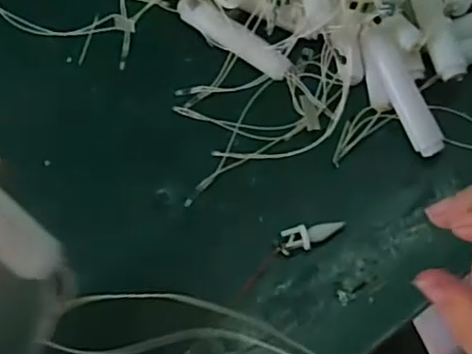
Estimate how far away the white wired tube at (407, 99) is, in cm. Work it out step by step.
Endpoints: (368, 27), (435, 153)
True size ≈ 9.0 cm
Size in pixels = sqrt((435 - 368)^2 + (153 - 27)^2) = 143 px
Focal length ≈ 600 px
Distance from the camera = focal length * true size / size in pixels = 600 * 9.0 / 143 = 37.8 cm
